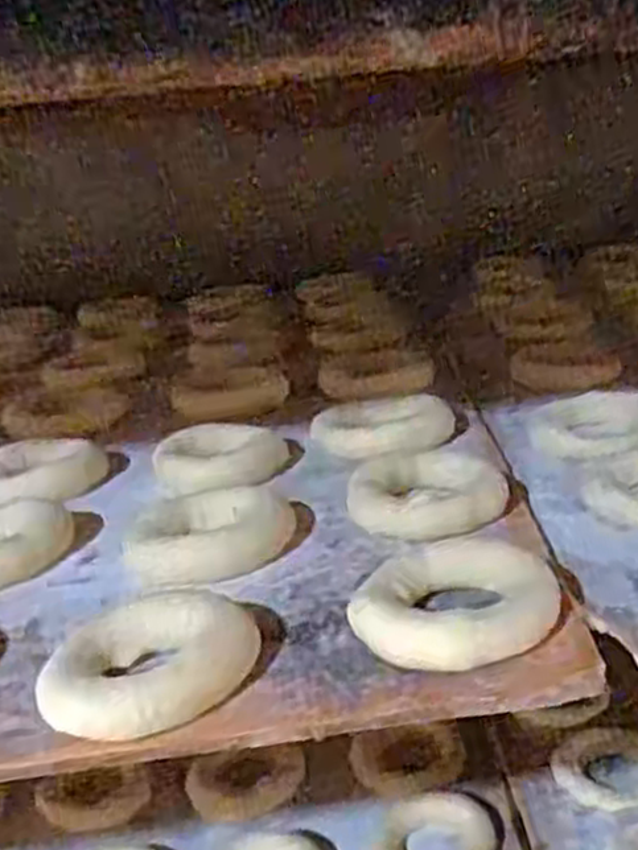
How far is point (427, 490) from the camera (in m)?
0.375
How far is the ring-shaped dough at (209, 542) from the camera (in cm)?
36.3
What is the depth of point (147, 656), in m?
0.275
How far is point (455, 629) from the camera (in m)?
0.290
